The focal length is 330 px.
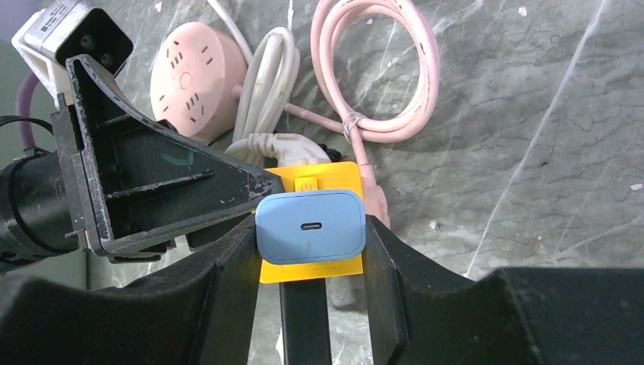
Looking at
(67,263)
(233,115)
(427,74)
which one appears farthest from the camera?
(67,263)

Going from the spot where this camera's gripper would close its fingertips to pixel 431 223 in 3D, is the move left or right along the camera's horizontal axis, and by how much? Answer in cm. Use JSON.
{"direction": "right", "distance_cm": 7.1}

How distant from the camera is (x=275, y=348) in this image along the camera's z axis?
0.268 meters

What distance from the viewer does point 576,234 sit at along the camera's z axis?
0.168 metres

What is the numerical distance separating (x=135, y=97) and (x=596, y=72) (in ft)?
1.368

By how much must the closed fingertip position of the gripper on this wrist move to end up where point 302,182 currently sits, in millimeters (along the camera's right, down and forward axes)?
(-7, -18, 23)

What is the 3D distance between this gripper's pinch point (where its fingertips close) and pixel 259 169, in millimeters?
41

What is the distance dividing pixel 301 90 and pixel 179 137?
11.8cm

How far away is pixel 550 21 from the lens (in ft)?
0.575

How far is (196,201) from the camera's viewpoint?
0.162 meters

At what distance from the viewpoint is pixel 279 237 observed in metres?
0.126

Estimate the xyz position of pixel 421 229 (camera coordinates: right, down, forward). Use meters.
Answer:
(0.059, 0.031, 0.209)

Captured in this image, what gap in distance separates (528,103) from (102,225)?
0.222 metres

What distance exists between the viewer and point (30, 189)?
0.564ft

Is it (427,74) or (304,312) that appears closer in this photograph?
(427,74)

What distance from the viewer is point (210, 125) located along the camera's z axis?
0.257 m

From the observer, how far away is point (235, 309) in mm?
98

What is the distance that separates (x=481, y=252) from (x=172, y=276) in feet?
0.559

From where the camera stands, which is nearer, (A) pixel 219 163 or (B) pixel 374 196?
(A) pixel 219 163

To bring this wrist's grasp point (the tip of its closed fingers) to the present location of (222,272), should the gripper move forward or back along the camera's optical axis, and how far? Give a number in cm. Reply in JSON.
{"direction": "back", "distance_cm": 6.3}

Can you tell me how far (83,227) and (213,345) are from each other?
11.5 cm

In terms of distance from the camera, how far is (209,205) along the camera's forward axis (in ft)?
0.531

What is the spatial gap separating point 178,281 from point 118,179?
113 millimetres

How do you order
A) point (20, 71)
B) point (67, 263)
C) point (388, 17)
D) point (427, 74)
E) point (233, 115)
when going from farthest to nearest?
1. point (67, 263)
2. point (20, 71)
3. point (233, 115)
4. point (388, 17)
5. point (427, 74)

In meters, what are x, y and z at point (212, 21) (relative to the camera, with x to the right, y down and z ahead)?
(-0.110, -0.151, 0.311)

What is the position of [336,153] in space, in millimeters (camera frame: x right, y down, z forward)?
(6, -19, 234)
